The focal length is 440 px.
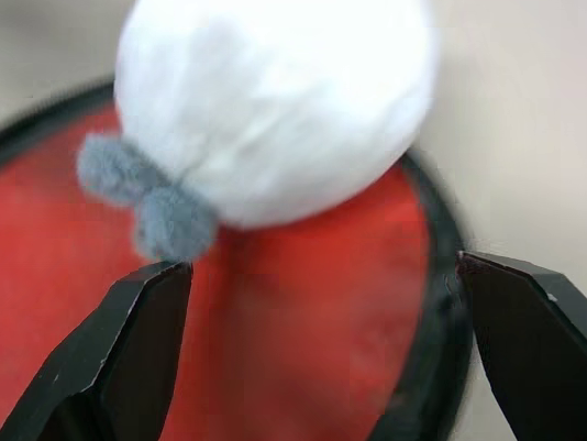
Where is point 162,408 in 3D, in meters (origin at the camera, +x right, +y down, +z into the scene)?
(-0.024, 0.035, 0.079)

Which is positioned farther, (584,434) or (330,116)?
(330,116)

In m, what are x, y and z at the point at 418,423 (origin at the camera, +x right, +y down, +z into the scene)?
(0.029, 0.048, 0.103)

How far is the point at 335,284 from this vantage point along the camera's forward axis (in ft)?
0.40

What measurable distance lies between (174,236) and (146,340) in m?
0.03

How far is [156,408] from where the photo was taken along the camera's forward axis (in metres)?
0.08

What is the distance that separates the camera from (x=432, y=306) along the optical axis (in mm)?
117

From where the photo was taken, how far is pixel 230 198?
0.372ft

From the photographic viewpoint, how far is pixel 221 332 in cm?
10.7

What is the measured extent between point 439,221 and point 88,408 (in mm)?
103

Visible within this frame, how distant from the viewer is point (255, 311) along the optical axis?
0.11m

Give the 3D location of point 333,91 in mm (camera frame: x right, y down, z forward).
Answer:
(9, -30, 103)

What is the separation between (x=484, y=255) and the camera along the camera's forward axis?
9.7 centimetres

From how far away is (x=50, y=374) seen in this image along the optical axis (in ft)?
0.19

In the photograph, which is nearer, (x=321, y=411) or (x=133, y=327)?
(x=133, y=327)

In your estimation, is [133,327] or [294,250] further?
[294,250]

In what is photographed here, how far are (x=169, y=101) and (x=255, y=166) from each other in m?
0.03

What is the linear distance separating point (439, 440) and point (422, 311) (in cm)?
3.1

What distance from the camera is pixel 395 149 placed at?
0.355 feet

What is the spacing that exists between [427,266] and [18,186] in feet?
0.47

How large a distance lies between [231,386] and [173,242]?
0.04m
